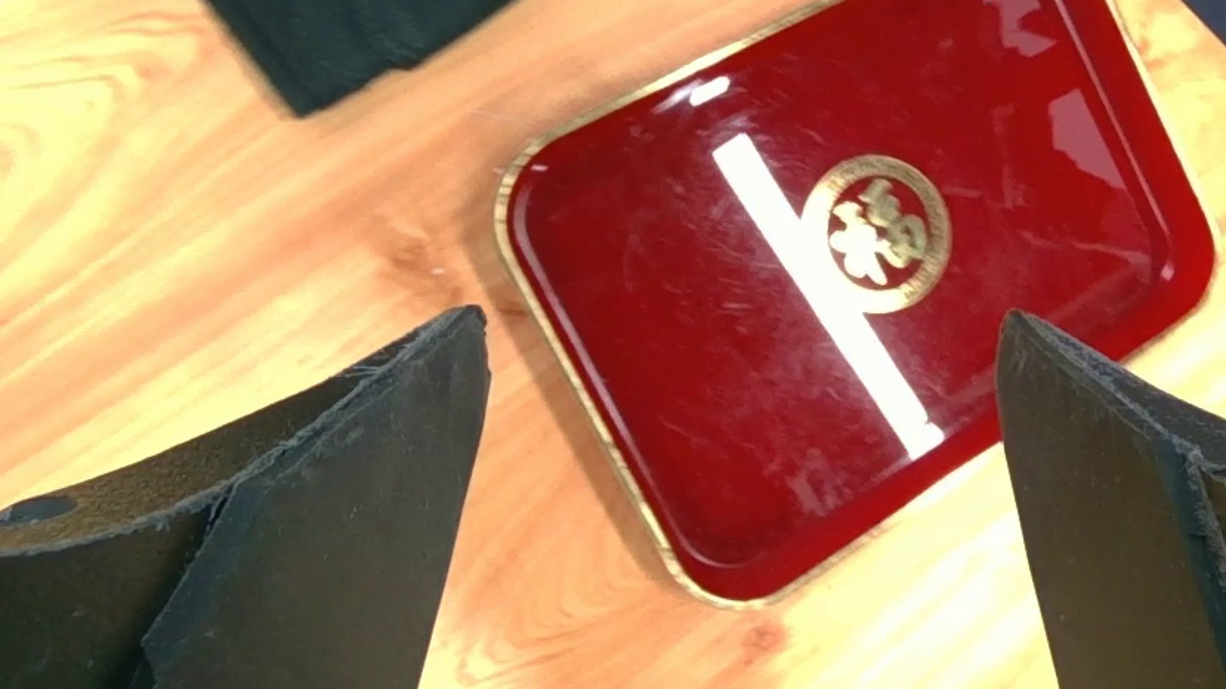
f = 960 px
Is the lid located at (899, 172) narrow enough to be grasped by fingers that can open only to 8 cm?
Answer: nope
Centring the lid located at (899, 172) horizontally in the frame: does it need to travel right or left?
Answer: left
